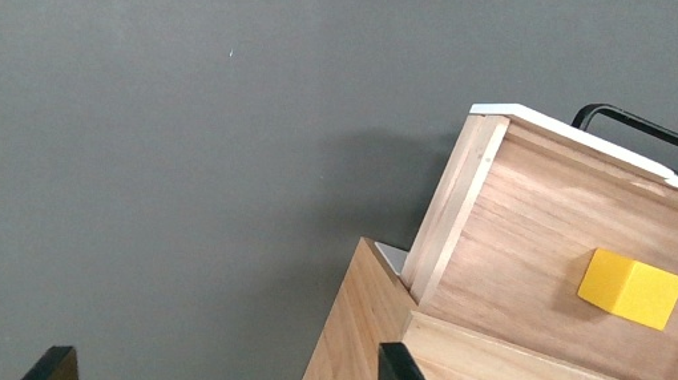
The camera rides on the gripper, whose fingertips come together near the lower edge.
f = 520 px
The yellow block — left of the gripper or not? nope
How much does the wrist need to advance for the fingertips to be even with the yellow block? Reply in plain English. Ignoring sideways offset, the yellow block is ahead of the fingertips along the tool axis by 257 mm.
